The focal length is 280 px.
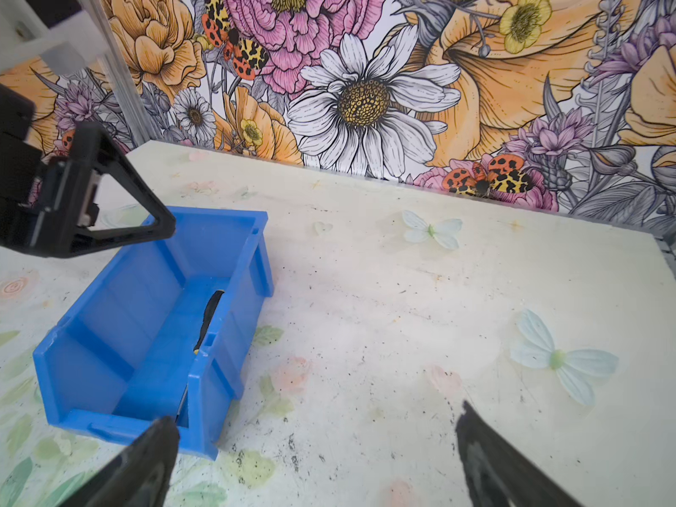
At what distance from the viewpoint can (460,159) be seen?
0.57 m

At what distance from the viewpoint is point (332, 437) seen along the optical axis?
11.09 inches

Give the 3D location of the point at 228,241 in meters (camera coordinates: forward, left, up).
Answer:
(0.372, 0.148, 0.014)

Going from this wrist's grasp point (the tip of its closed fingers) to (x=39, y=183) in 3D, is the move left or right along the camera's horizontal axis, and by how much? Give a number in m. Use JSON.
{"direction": "left", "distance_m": 0.147}

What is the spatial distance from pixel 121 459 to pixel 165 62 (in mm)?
843

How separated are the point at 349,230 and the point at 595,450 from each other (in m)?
0.39

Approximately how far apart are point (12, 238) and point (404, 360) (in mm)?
344

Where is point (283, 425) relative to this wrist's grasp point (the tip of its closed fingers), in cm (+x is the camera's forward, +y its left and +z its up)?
(19.6, 5.0, -11.5)

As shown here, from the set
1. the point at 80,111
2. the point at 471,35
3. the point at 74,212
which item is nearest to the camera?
the point at 74,212

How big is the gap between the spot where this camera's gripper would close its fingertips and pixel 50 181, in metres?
0.17

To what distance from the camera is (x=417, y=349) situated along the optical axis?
35.0 centimetres

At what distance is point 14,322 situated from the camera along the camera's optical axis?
36.4cm

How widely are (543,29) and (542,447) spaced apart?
19.55 inches

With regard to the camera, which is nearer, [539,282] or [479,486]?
[479,486]

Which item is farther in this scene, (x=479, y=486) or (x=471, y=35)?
(x=471, y=35)

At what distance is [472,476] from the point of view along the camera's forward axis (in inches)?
3.29

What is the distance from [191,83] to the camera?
67.5 centimetres

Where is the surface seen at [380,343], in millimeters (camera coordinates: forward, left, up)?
(355, -52, -107)

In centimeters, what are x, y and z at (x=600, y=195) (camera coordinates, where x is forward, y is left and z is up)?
(53.2, -45.4, 9.3)

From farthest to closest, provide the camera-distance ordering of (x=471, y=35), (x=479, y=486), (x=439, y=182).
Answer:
1. (x=439, y=182)
2. (x=471, y=35)
3. (x=479, y=486)

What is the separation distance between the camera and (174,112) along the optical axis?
747 millimetres

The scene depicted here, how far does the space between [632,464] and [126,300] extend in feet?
1.75

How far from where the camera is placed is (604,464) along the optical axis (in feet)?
0.91

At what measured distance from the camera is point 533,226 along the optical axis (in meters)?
0.52

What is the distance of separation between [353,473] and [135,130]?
95.6 centimetres

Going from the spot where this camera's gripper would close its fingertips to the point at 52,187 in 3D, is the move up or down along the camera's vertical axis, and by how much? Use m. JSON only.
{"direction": "up", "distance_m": 0.085}

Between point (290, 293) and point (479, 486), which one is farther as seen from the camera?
point (290, 293)
